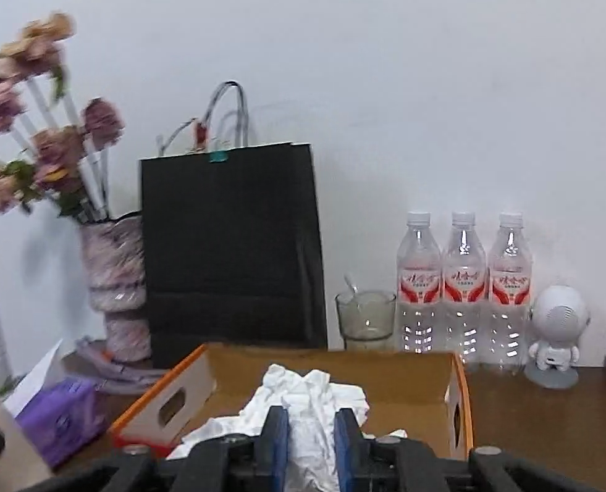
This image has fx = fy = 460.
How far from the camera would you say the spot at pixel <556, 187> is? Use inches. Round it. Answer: 22
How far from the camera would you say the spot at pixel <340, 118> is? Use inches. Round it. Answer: 25
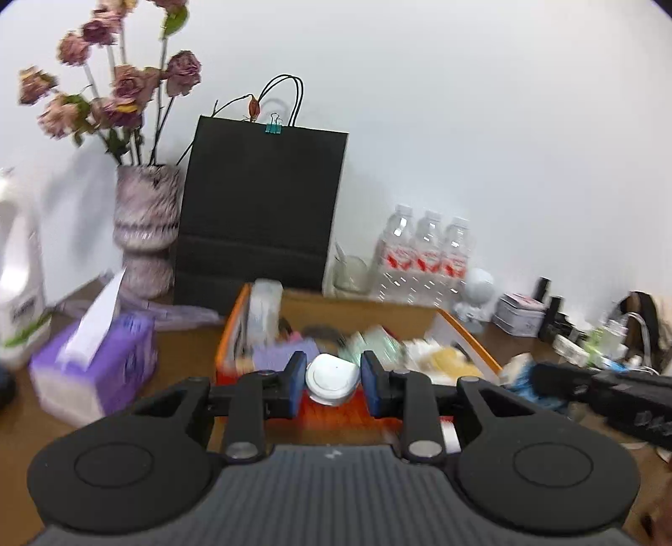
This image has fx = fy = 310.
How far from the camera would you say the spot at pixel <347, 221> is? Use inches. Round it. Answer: 24
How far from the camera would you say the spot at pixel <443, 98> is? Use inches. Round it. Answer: 21
